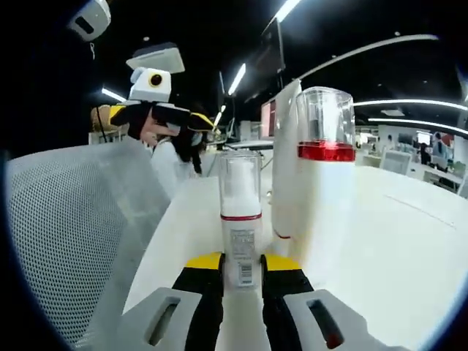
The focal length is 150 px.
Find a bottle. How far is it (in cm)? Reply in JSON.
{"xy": [239, 166], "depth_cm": 9.0}
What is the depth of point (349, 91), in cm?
317.2
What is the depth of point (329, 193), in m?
0.082
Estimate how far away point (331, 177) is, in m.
0.080
